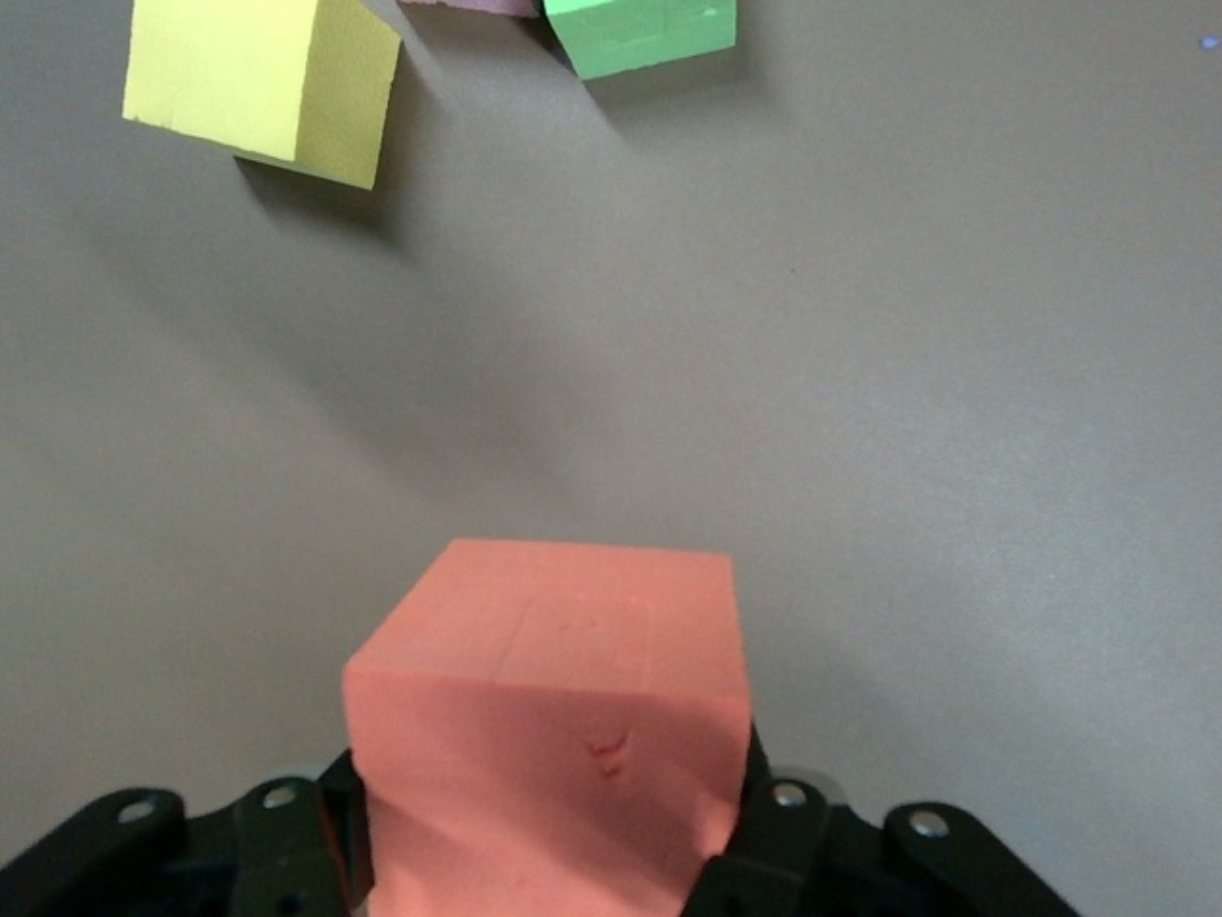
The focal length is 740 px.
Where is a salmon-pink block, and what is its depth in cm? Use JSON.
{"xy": [548, 702], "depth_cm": 10.9}
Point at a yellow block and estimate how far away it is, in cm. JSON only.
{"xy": [281, 81], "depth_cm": 24.1}
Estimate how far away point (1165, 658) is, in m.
0.308
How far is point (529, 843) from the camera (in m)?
0.116
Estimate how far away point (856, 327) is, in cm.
29.5
